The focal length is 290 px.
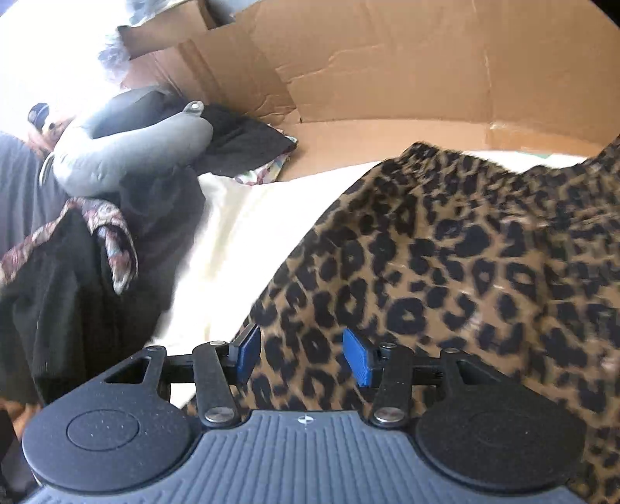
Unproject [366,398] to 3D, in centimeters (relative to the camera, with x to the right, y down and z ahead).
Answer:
(3.8, 8.7, 16.7)

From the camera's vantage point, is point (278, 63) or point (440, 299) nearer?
point (440, 299)

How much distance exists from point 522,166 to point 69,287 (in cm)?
46.5

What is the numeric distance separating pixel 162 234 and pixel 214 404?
26.6cm

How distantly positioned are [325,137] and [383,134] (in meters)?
0.089

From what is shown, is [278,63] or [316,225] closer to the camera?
[316,225]

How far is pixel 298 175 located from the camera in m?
0.364

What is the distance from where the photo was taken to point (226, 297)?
10.30 inches

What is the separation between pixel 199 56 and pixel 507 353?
523 millimetres

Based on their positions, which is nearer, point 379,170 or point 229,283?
point 379,170

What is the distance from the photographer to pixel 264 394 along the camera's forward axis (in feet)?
0.602

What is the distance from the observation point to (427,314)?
0.178m

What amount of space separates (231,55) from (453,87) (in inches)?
12.59

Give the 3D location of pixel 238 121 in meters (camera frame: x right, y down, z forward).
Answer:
(-0.111, -0.226, 0.418)

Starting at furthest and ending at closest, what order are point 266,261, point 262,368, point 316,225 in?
point 266,261 > point 316,225 > point 262,368

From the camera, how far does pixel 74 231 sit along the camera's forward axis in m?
0.278

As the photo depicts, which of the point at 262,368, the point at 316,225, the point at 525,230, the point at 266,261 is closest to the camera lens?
the point at 525,230

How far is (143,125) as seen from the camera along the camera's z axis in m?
0.414

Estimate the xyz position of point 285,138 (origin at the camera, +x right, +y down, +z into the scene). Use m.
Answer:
(-0.032, -0.182, 0.398)

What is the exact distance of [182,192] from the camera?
0.290 meters

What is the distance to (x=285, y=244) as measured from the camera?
0.897 feet

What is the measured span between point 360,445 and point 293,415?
0.054 ft

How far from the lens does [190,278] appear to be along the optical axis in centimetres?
28.1
